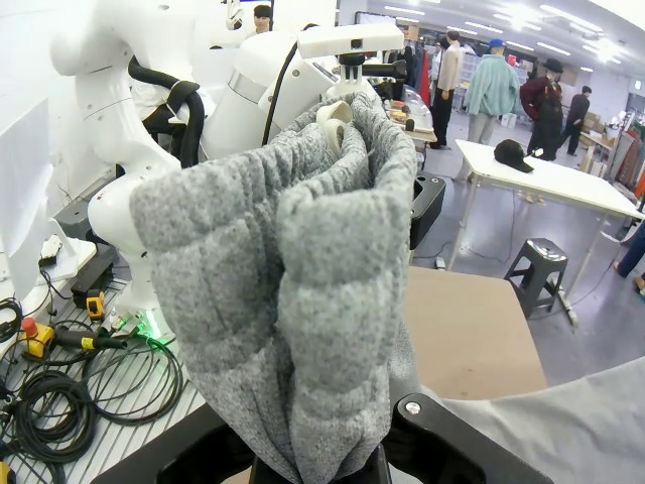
farther target (the spot at pixel column 245, row 392, the spot at pixel column 441, row 370): spot at pixel column 441, row 370
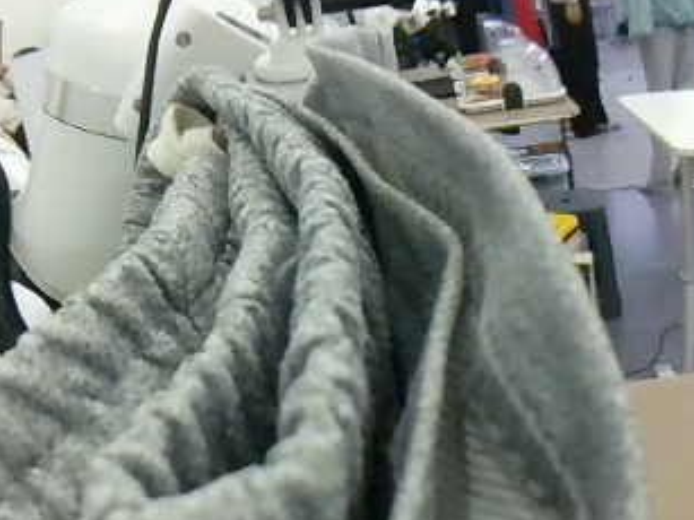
farther target (the spot at pixel column 672, row 290, the spot at pixel column 683, row 71): spot at pixel column 683, row 71
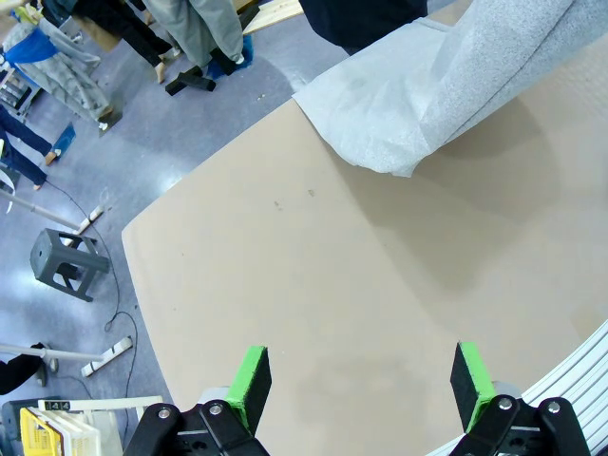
farther target (the spot at pixel column 112, row 142, the spot at pixel column 157, row 241): spot at pixel column 112, row 142
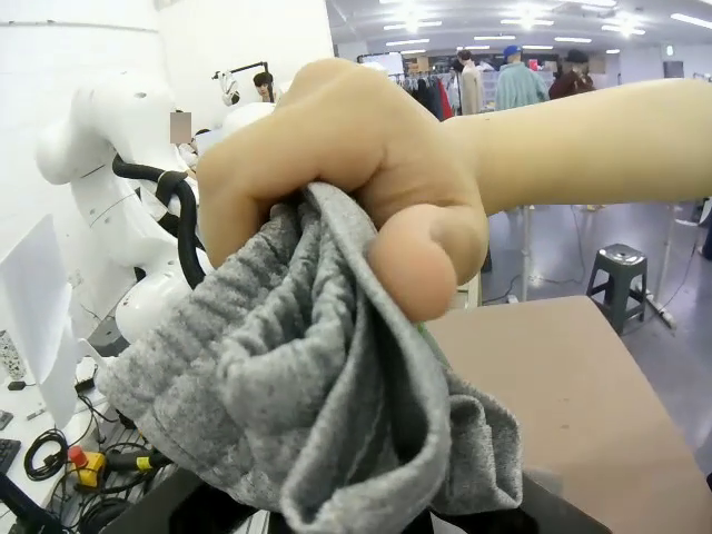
farther target (the spot at pixel column 91, row 403, the spot at pixel column 653, row 412): spot at pixel column 91, row 403
